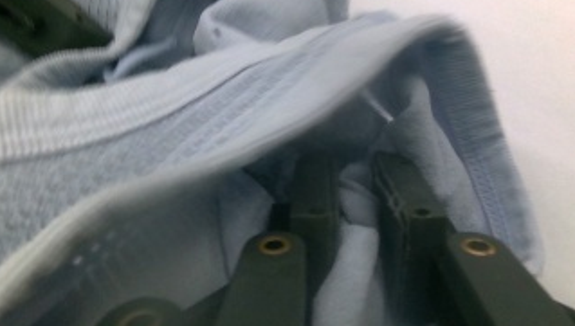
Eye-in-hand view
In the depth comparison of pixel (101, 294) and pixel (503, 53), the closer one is pixel (101, 294).
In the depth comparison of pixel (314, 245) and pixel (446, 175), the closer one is pixel (314, 245).
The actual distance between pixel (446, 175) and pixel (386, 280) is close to 3.6 cm.
